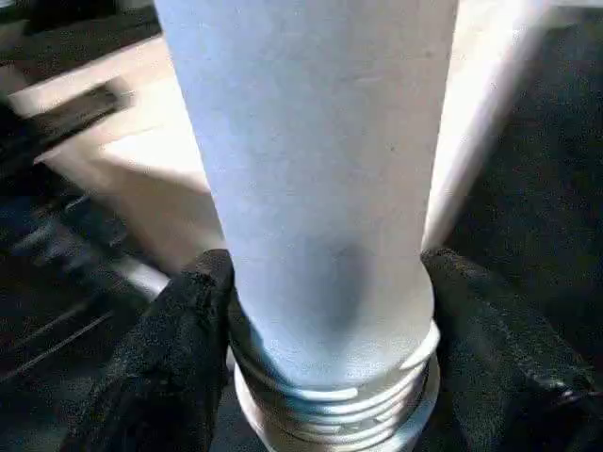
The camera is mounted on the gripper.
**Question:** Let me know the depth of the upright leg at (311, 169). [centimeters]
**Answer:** 5.1

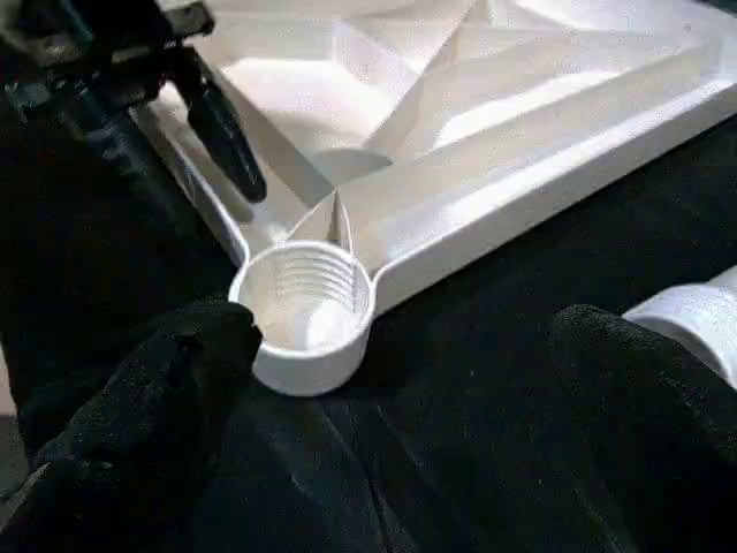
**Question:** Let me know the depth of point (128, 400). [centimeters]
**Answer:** 6.4

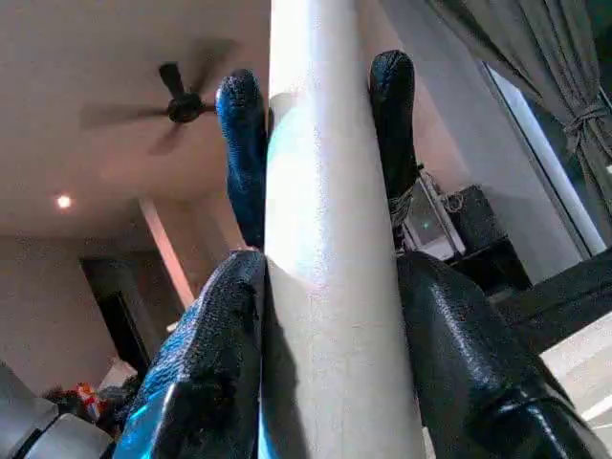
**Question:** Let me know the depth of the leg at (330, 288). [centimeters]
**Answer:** 8.8

